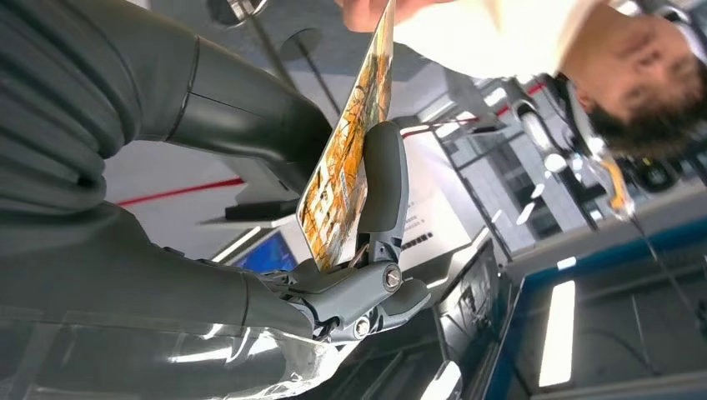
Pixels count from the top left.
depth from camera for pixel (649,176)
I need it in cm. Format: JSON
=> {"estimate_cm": 154.9}
